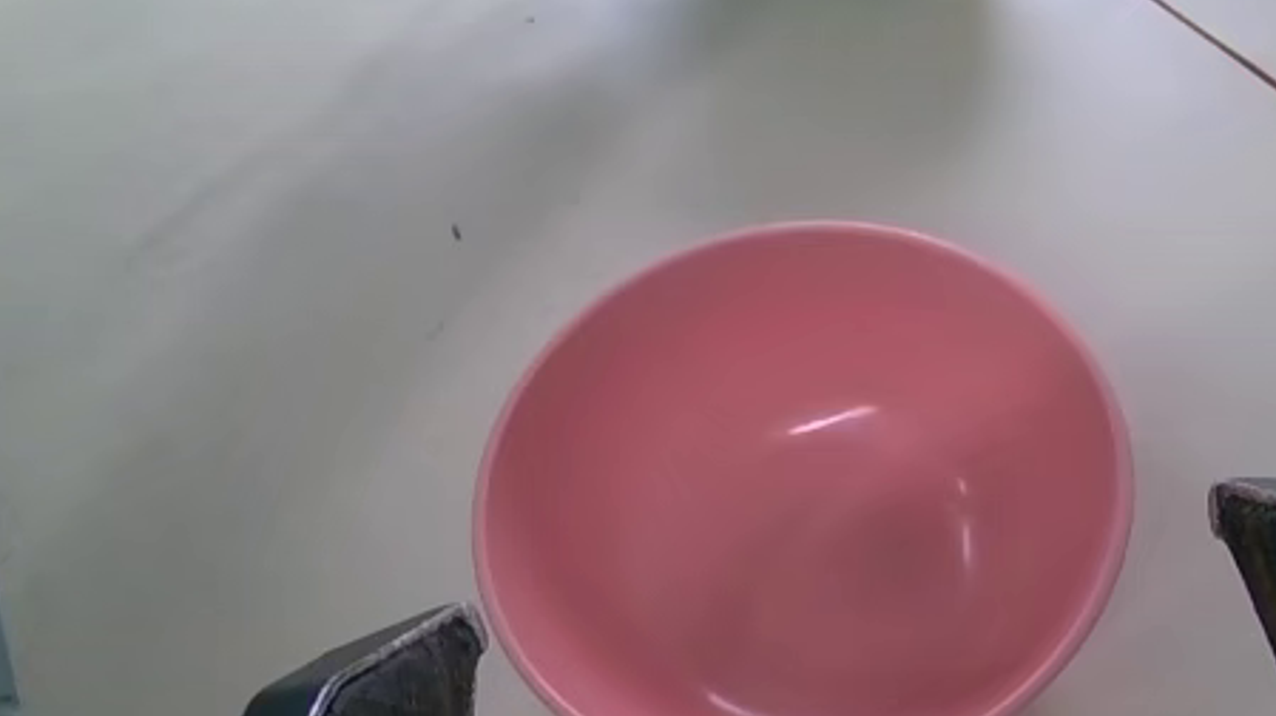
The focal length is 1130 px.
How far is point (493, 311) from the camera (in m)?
0.318
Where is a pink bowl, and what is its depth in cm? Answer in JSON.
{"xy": [808, 487], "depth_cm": 25.9}
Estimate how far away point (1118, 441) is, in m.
0.217
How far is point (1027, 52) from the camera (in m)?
0.332
